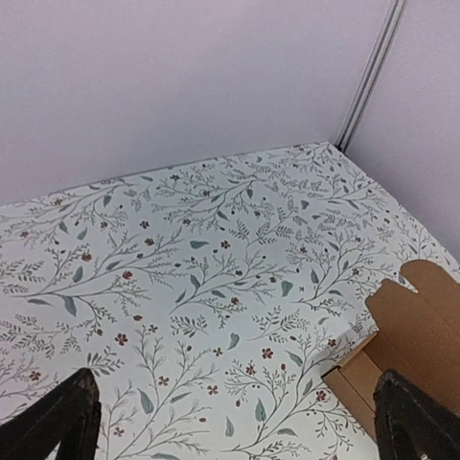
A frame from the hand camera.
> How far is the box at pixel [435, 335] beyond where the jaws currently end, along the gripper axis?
About 19.5 cm.
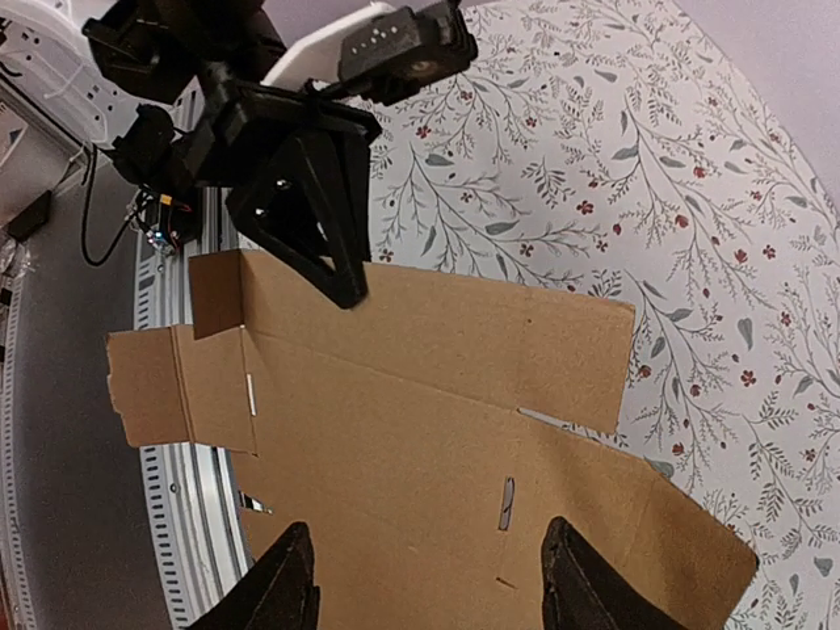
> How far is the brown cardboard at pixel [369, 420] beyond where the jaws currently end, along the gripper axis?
About 10.7 cm.
